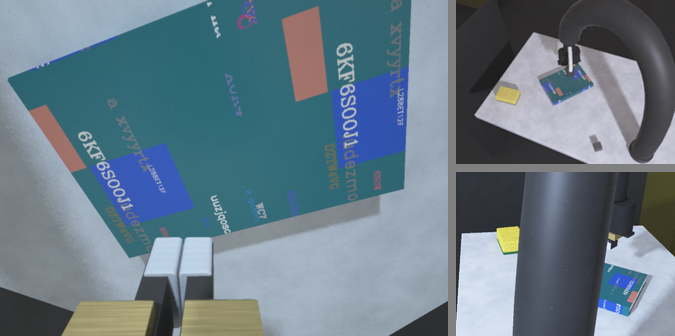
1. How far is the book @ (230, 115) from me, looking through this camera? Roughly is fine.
~14 cm
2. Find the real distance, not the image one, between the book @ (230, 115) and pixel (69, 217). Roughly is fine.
~16 cm
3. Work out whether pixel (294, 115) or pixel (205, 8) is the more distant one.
Pixel (294, 115)
